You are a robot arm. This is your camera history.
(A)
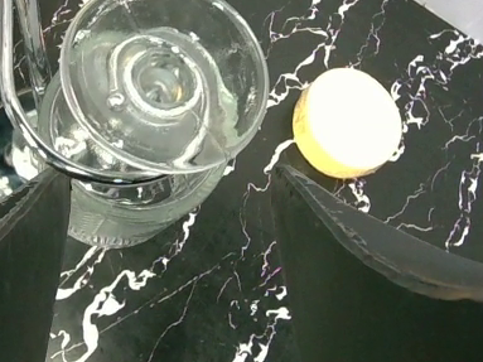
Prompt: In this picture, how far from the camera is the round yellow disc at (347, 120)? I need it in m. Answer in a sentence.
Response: The round yellow disc at (347, 120) sits about 0.485 m away.

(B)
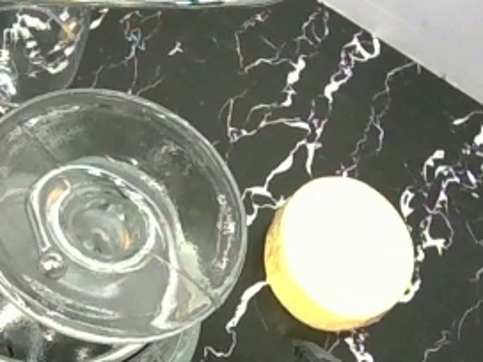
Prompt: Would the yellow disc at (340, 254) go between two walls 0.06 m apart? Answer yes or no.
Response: No.

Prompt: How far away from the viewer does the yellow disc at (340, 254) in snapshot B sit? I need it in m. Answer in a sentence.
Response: That's 0.488 m.

